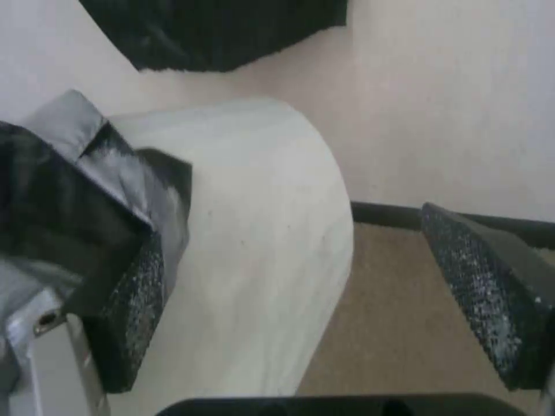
### Depth-wise, which is further back, the point at column 411, row 211 or the point at column 193, row 19?
A. the point at column 411, row 211
B. the point at column 193, row 19
A. the point at column 411, row 211

### Along the optical axis, what's the offset from the point at column 506, row 51 to the point at column 505, row 111?
A. 7.8 centimetres
B. 5.3 centimetres
C. 11.5 centimetres
B. 5.3 centimetres

### What's the z-distance of the point at column 373, row 132 from the camera?
A. 90.5 centimetres
B. 44.8 centimetres
C. 11.0 centimetres
D. 22.2 centimetres
B. 44.8 centimetres

### camera to the point at column 355, row 196 distance pls
A. 100.1 centimetres
B. 166.5 centimetres
C. 60.2 centimetres
D. 36.2 centimetres
C. 60.2 centimetres

### So how far is the point at column 355, row 196 from the point at column 373, row 132?
A. 27.3 centimetres
B. 17.0 centimetres
B. 17.0 centimetres

### What's the distance to the point at column 477, row 108 from the camera position?
A. 68.8 centimetres
B. 9.9 centimetres
C. 36.1 centimetres
D. 18.9 centimetres
C. 36.1 centimetres

### How distant is the point at column 193, row 19 from the point at column 411, row 211?
A. 27.6 centimetres
B. 84.3 centimetres
C. 48.2 centimetres
D. 147.4 centimetres
C. 48.2 centimetres

